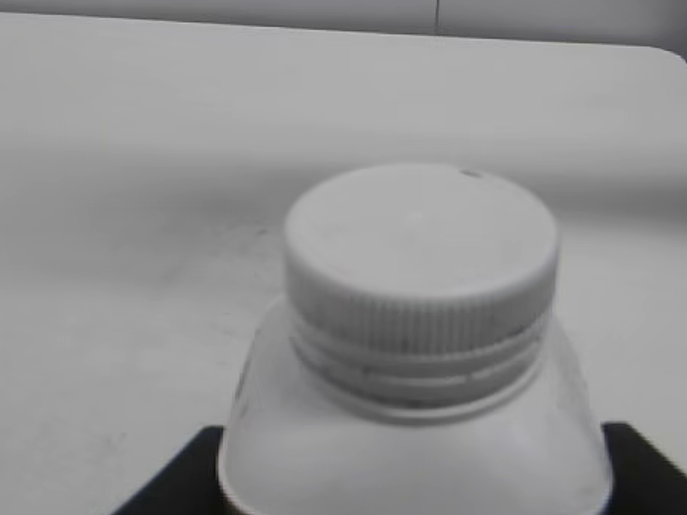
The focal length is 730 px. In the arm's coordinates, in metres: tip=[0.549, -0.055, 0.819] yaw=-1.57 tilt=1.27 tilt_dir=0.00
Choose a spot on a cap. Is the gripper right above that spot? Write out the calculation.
Cap: pixel (421, 252)
Spot straight below the gripper: (415, 481)
Offset right in the picture ≈ 0.000 m
Offset up in the picture ≈ 0.002 m
Picture right, in the arm's axes = (cos(yaw), sin(yaw)) = (cos(-1.57), sin(-1.57)) = (0.001, -1.000)
Picture up, in the arm's axes = (-sin(yaw), cos(yaw)) = (1.000, 0.001)
Move = offset right × picture right + offset up × picture up = 0.000 × (0.001, -1.000) + 0.002 × (1.000, 0.001) = (0.002, 0.000) m
Target = tip + move = (0.549, -0.055) + (0.002, 0.000) = (0.551, -0.055) m
Length of the move = √(0.002² + 0.000²) = 0.002 m
Lined up (within 0.02 m)? 0.002 < 0.02, so yes
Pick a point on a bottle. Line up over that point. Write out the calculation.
Bottle: pixel (413, 499)
Spot straight below the gripper: (415, 481)
Offset right in the picture ≈ 0.000 m
Offset up in the picture ≈ -0.017 m
Picture right, in the arm's axes = (cos(yaw), sin(yaw)) = (cos(-1.57), sin(-1.57)) = (0.001, -1.000)
Picture up, in the arm's axes = (-sin(yaw), cos(yaw)) = (1.000, 0.001)
Move = offset right × picture right + offset up × picture up = 0.000 × (0.001, -1.000) + (-0.017) × (1.000, 0.001) = (-0.017, 0.000) m
Target = tip + move = (0.549, -0.055) + (-0.017, 0.000) = (0.532, -0.055) m
Length of the move = √((-0.017)² + 0.000²) = 0.017 m
Lined up already (within 0.02 m)? 0.017 < 0.02, so yes
